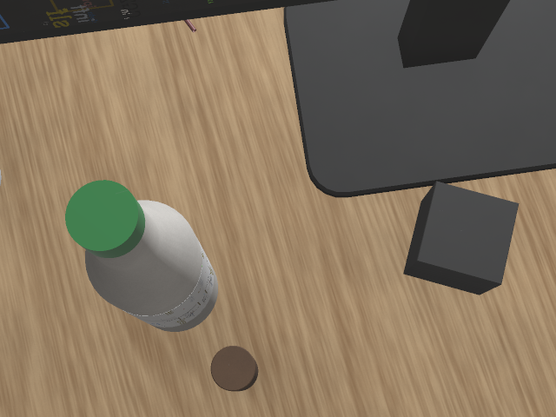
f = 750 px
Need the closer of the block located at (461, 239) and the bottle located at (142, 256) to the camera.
the bottle
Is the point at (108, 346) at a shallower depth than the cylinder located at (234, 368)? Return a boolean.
false
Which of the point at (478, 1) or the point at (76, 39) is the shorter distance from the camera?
the point at (478, 1)
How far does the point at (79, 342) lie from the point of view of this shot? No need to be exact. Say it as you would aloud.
five hundred twenty-six millimetres
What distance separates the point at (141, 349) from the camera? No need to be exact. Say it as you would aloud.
five hundred twenty-four millimetres
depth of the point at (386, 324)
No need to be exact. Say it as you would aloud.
five hundred twenty-eight millimetres
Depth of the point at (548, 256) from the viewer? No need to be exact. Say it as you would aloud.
five hundred forty millimetres
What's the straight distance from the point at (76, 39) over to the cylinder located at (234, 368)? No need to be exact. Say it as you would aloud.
two hundred eighty-nine millimetres
